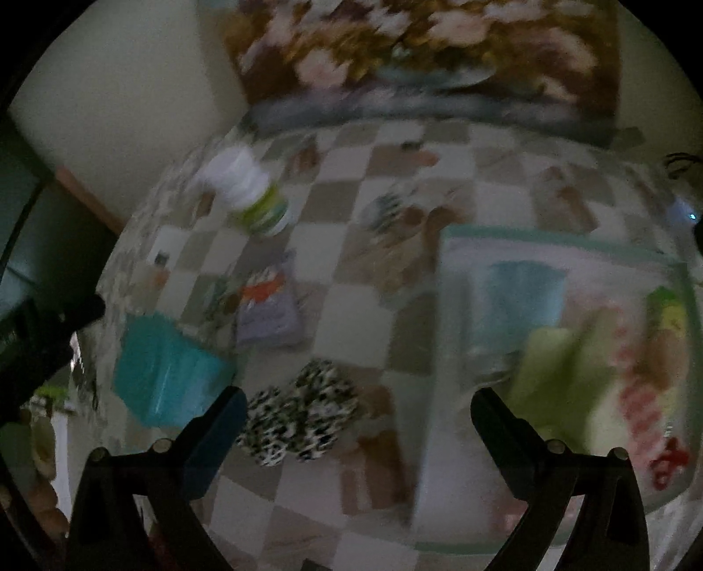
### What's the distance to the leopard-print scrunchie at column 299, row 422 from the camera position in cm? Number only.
17.0

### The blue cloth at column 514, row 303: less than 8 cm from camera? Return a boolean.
False

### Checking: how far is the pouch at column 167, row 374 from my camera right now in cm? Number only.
15.1

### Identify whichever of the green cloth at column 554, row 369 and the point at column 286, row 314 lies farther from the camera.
point at column 286, row 314

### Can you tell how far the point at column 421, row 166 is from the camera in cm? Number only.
26.1

